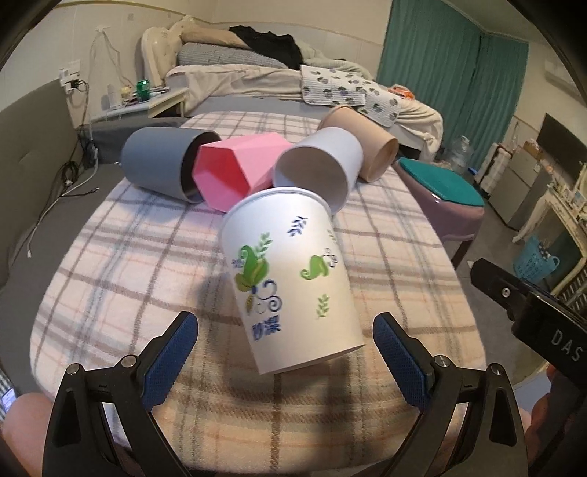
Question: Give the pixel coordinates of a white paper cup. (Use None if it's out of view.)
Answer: x=289, y=279

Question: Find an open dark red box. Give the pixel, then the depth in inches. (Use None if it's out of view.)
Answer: None

